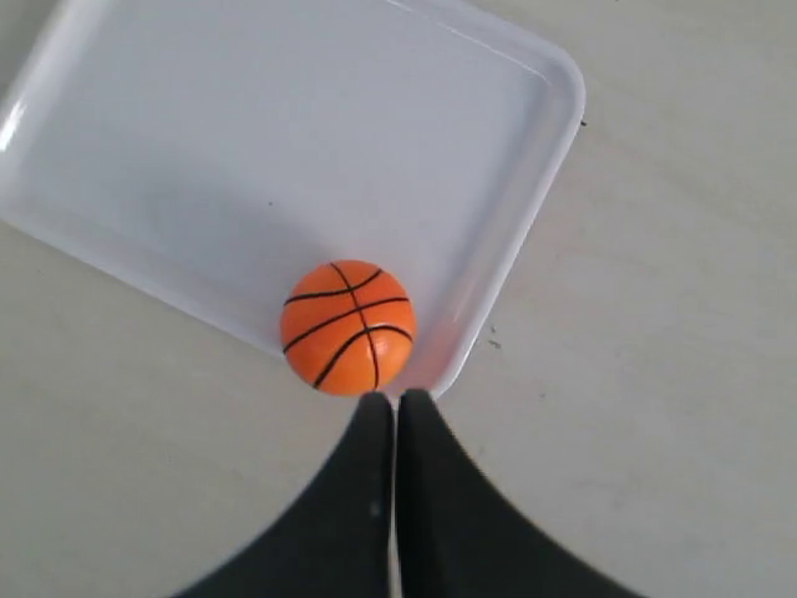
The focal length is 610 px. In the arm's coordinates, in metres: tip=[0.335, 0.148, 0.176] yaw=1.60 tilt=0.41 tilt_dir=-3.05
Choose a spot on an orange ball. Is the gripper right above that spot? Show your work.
Orange ball: at (346, 324)
Spot straight below the gripper: (397, 366)
Offset right in the picture ≈ -0.021 m
Offset up in the picture ≈ 0.018 m
Picture right, in the arm's axes = (cos(yaw), sin(yaw)) = (cos(1.60), sin(1.60)) = (-0.029, 1.000)
Picture up, in the arm's axes = (-sin(yaw), cos(yaw)) = (-1.000, -0.029)
Move = offset right × picture right + offset up × picture up = -0.021 × (-0.029, 1.000) + 0.018 × (-1.000, -0.029) = (-0.017, -0.022) m
New position = tip + move = (0.335, 0.148) + (-0.017, -0.022) = (0.318, 0.126) m
Length of the move = √((-0.017)² + (-0.022)²) = 0.028 m
Lined up (within 0.02 m)? 0.028 ≥ 0.02, so no
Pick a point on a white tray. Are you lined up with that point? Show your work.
White tray: at (250, 150)
Spot straight below the gripper: (397, 366)
Offset right in the picture ≈ -0.078 m
Offset up in the picture ≈ 0.105 m
Picture right, in the arm's axes = (cos(yaw), sin(yaw)) = (cos(1.60), sin(1.60)) = (-0.029, 1.000)
Picture up, in the arm's axes = (-sin(yaw), cos(yaw)) = (-1.000, -0.029)
Move = offset right × picture right + offset up × picture up = -0.078 × (-0.029, 1.000) + 0.105 × (-1.000, -0.029) = (-0.103, -0.081) m
New position = tip + move = (0.335, 0.148) + (-0.103, -0.081) = (0.232, 0.067) m
Length of the move = √((-0.103)² + (-0.081)²) = 0.131 m
Lined up (within 0.02 m)? 0.131 ≥ 0.02, so no
